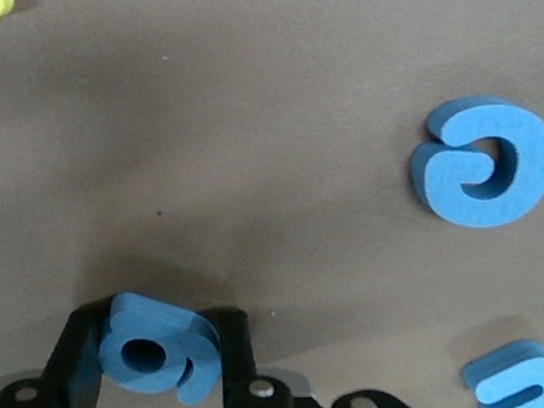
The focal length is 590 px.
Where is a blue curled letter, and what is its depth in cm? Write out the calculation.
Position in the image: (473, 191)
Edges: (457, 223), (510, 104)
Apparent span = sqrt((510 - 457)^2 + (223 - 104)^2) = 130 px
Real span: about 3.1 cm
Depth = focal length * real span / apparent span = 590 * 3.1 / 130 = 14.1 cm
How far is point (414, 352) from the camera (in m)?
0.16
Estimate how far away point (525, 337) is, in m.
0.16
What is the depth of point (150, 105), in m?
0.14
